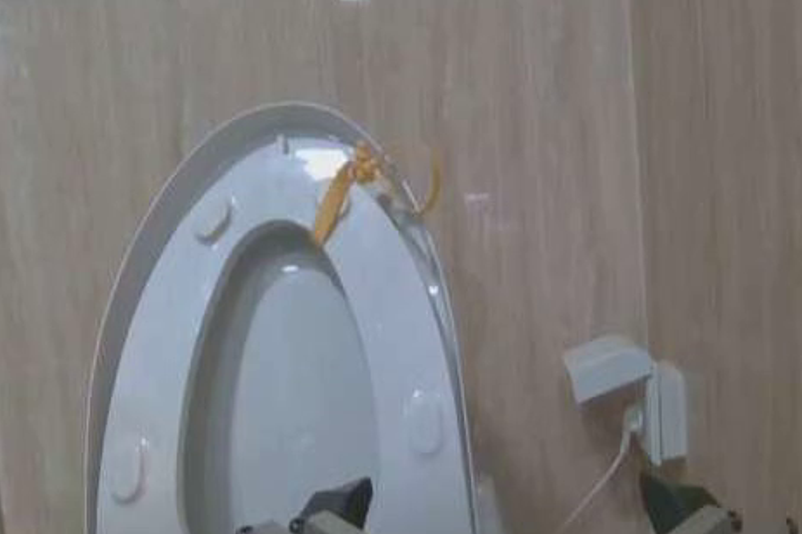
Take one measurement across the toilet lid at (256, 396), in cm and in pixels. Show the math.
True span: about 37.9 cm
Opposite edges: (89, 418), (456, 372)
Apparent span = sqrt((456 - 89)^2 + (418 - 372)^2) = 370 px
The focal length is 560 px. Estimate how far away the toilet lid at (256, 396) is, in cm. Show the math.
Distance from the camera = focal length * true span / apparent span = 560 * 37.9 / 370 = 57.4 cm
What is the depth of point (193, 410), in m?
0.582
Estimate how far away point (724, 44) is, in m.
0.629
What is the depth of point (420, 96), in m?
0.876
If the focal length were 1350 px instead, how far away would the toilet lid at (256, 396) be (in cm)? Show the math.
Distance from the camera = focal length * true span / apparent span = 1350 * 37.9 / 370 = 138.3 cm
